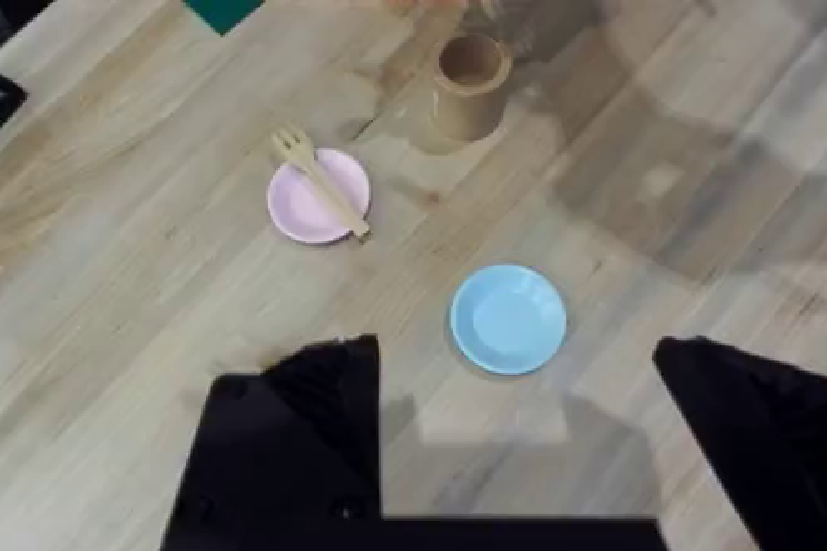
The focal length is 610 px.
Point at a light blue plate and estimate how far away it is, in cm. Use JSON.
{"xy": [506, 313], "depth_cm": 42.9}
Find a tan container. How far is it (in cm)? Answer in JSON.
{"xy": [473, 65], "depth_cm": 45.6}
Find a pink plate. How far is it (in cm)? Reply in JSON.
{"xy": [303, 217], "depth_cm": 46.6}
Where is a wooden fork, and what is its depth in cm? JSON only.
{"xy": [292, 142], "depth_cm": 46.9}
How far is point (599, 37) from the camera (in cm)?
49.4
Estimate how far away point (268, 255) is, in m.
0.463
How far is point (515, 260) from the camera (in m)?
0.445
